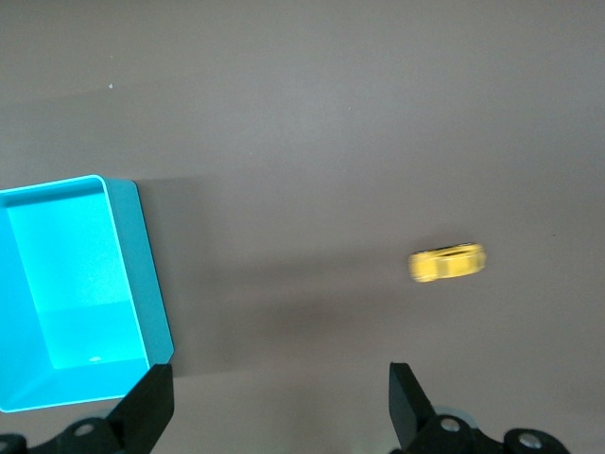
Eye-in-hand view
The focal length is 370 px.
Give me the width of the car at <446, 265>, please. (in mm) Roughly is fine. 49 millimeters, roughly.
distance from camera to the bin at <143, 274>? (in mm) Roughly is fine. 554 millimeters, roughly.
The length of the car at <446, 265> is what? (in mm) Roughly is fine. It's 123 millimeters long.
